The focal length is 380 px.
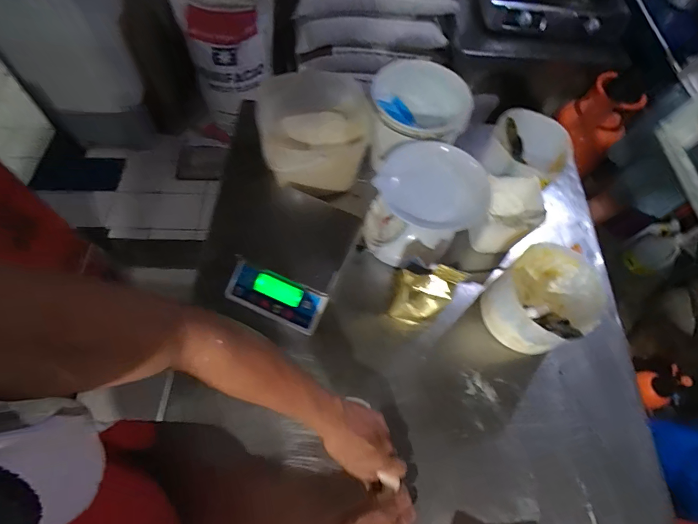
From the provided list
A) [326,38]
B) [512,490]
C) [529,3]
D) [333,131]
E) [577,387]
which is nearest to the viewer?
[512,490]

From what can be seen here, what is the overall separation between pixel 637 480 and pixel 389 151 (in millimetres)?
715

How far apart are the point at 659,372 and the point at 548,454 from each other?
3.733 ft

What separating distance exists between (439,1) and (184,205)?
1452mm

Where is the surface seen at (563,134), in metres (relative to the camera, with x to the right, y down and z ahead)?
(0.471, -0.280, 0.825)

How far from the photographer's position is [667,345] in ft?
4.722

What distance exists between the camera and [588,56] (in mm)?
1746

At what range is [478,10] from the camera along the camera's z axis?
64.86 inches

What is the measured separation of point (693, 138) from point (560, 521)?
587 millimetres

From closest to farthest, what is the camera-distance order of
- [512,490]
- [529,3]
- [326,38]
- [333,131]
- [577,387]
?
[512,490] < [577,387] < [333,131] < [529,3] < [326,38]

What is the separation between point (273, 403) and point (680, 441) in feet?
4.647

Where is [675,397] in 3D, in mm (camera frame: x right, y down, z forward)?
(1176, 489, 1358)

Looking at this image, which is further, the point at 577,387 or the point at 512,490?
the point at 577,387

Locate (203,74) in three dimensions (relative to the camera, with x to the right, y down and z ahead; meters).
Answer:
(-0.657, -0.848, 1.700)

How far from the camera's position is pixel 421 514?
1.968 feet

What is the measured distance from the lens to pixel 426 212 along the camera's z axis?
689mm

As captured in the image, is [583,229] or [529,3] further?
[529,3]

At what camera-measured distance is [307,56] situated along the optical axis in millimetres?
1817

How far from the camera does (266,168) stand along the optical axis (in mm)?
797

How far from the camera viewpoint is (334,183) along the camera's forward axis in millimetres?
866

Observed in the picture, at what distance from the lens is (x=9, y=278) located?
250 mm

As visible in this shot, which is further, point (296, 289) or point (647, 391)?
point (647, 391)

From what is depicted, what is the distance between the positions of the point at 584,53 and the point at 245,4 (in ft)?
5.098
